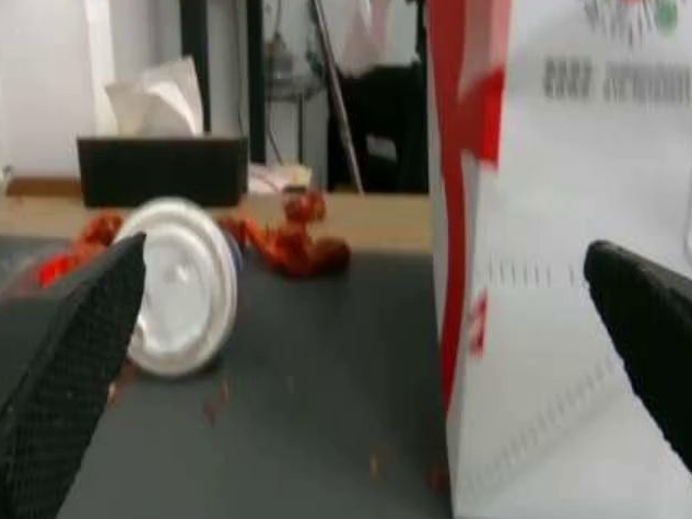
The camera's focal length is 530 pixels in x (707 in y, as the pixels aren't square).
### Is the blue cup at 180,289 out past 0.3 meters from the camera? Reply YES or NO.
YES

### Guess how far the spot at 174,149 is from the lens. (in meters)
around 0.730 meters

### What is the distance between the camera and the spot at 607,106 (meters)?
around 0.205 meters

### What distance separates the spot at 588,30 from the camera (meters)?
around 0.201 meters

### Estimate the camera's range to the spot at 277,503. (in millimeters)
around 273 millimeters

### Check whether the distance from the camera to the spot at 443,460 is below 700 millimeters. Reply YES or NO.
YES

